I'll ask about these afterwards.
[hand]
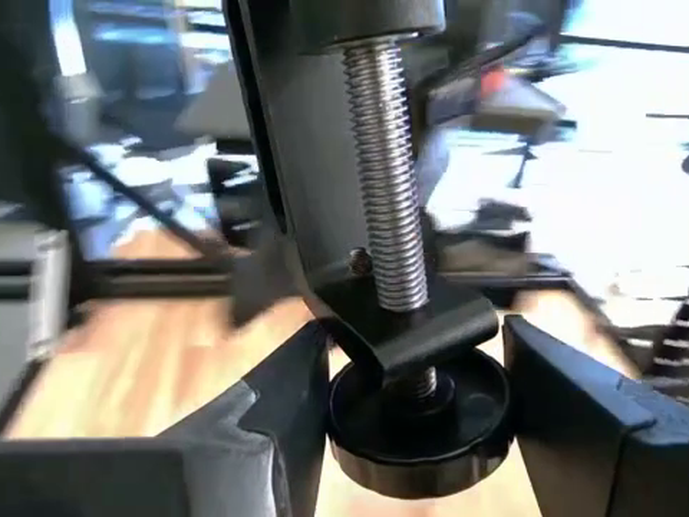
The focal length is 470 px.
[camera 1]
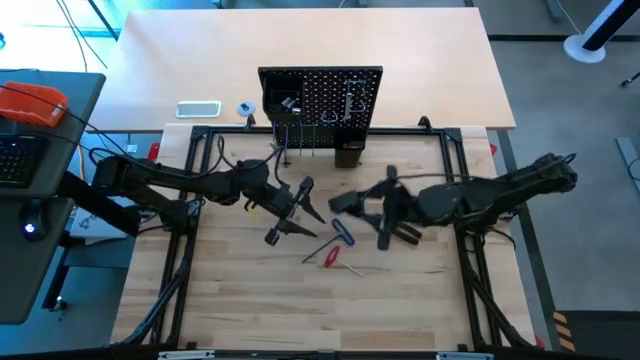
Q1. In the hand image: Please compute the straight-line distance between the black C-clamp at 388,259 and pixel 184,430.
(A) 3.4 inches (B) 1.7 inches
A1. B

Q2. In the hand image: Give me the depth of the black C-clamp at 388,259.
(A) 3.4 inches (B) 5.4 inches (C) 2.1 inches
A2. A

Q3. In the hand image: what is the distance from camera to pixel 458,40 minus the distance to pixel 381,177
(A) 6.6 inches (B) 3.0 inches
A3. A

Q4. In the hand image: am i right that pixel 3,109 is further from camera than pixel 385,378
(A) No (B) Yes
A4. B

